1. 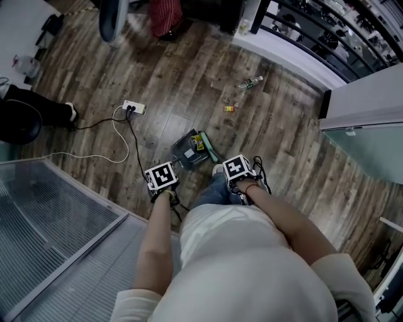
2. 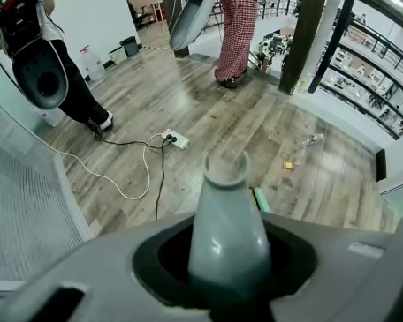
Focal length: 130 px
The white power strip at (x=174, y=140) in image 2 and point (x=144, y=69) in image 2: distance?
53 inches
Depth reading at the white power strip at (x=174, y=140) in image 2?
34 inches
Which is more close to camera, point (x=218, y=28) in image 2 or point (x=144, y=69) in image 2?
Point (x=144, y=69) in image 2
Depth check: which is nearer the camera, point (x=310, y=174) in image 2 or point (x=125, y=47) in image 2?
Point (x=310, y=174) in image 2
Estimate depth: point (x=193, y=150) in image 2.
34 inches
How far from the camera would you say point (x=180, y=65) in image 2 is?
54 inches
